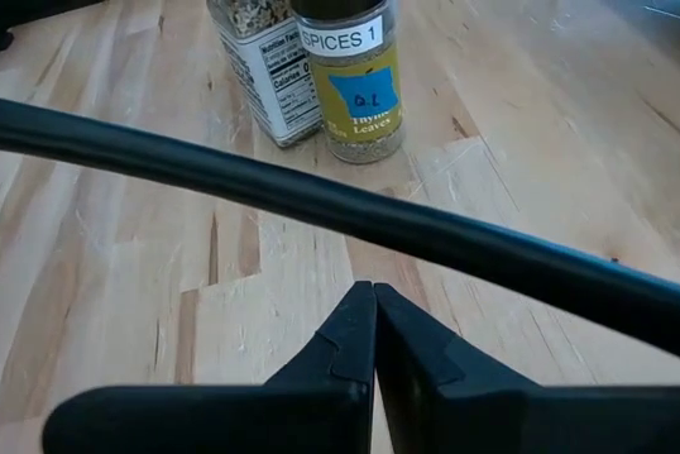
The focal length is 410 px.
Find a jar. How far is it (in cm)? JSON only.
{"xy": [345, 25], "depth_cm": 16.3}
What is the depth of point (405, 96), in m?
0.256
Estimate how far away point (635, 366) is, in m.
0.147
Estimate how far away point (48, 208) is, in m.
0.257
